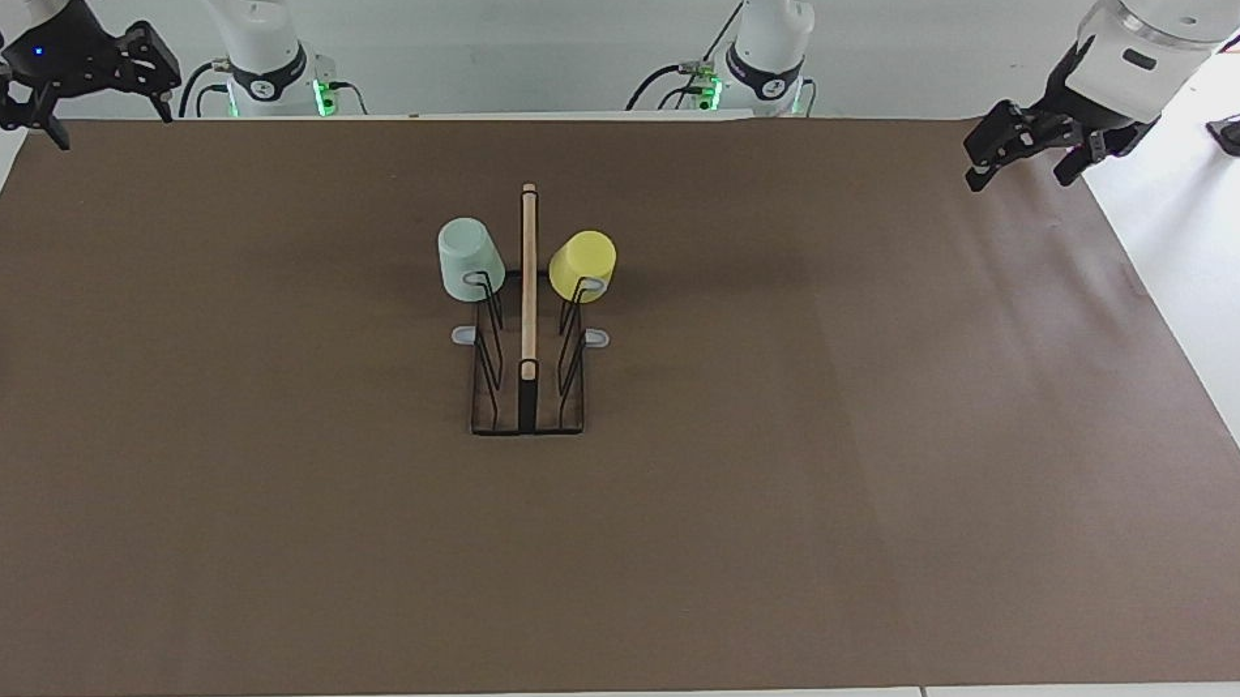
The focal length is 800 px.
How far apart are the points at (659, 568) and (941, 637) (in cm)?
29.0
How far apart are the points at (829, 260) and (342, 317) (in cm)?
66.0
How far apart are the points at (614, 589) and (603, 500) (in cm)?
9.6
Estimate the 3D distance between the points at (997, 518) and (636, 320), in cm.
46.3
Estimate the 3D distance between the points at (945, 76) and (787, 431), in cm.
149.6
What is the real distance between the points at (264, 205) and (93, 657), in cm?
59.3
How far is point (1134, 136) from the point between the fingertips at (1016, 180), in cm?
9.7
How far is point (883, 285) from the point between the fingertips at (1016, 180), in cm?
31.9
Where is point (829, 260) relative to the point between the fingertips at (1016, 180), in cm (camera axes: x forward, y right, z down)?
32.6, -5.5, 7.1
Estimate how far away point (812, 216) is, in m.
1.141
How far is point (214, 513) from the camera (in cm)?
88.2
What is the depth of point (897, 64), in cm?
199.7
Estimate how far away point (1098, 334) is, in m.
1.044
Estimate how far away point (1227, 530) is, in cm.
89.7
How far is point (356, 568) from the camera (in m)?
0.852
